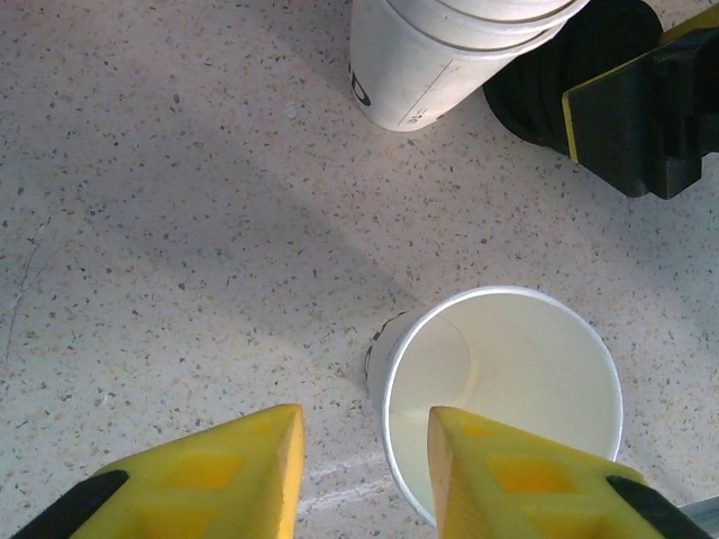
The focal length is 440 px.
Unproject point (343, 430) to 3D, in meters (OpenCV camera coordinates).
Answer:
(-0.009, 0.092, 0.247)

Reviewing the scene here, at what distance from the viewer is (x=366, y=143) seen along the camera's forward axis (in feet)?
0.85

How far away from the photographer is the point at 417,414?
0.25 metres

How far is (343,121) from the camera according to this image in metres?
0.26

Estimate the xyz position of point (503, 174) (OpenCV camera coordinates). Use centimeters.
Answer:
(9.0, -5.9, 27.1)

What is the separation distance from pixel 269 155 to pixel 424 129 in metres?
0.10

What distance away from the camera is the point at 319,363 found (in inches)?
9.74

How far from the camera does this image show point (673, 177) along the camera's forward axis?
18.3cm

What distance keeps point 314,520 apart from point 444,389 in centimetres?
10.3

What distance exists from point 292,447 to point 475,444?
0.03 metres

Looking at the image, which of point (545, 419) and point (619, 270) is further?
point (619, 270)

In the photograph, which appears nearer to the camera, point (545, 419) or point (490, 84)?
point (545, 419)

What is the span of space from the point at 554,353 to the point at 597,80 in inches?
4.52

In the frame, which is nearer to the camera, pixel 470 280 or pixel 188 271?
pixel 188 271

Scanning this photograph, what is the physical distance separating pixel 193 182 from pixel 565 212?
0.23 meters

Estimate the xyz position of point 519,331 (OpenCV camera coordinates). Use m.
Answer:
(0.073, 0.029, 0.199)

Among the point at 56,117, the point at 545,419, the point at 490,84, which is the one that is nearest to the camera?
the point at 545,419

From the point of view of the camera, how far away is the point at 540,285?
0.888 ft

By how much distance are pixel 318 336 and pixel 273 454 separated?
180 millimetres

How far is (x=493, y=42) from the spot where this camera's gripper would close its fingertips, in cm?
13.8

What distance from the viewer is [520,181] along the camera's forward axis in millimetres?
272

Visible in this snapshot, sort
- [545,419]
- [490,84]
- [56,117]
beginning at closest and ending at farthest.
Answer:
[545,419], [56,117], [490,84]

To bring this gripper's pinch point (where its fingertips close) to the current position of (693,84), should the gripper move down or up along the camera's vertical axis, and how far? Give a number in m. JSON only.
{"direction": "up", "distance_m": 0.100}

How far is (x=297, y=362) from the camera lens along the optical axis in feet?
0.81

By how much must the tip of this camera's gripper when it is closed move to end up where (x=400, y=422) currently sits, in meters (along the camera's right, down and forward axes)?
(0.022, 0.053, 0.155)

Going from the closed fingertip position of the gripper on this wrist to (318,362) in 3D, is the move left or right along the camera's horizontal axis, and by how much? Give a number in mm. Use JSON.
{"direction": "left", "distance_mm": 24}

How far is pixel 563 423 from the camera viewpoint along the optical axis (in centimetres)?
17.8
